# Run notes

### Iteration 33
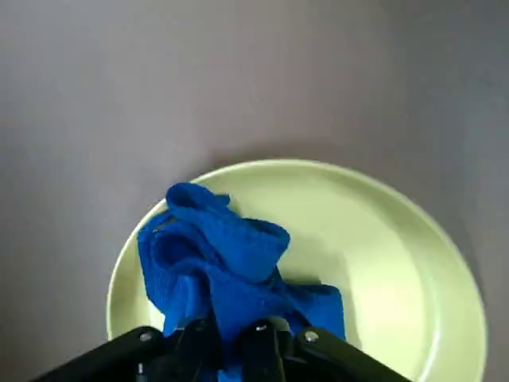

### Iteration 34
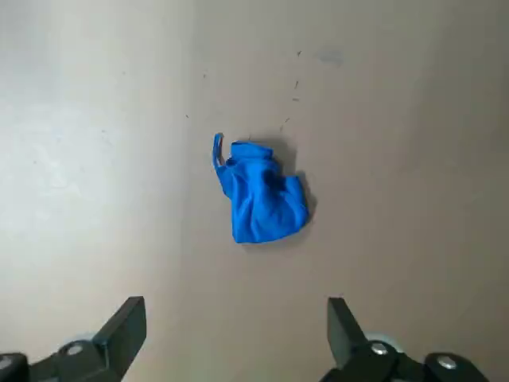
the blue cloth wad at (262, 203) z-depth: 40.2 centimeters
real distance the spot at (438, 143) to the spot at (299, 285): 28.9 centimeters
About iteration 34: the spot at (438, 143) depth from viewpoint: 42.1 centimeters
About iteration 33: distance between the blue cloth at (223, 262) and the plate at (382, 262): 8.4 centimeters
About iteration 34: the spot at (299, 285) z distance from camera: 48.5 centimeters
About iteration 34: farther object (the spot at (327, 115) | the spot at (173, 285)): The spot at (173, 285)
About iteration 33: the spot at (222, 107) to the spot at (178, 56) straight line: 3.3 centimeters
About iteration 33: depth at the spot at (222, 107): 15.2 centimeters
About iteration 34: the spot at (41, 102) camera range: 40.2 centimeters
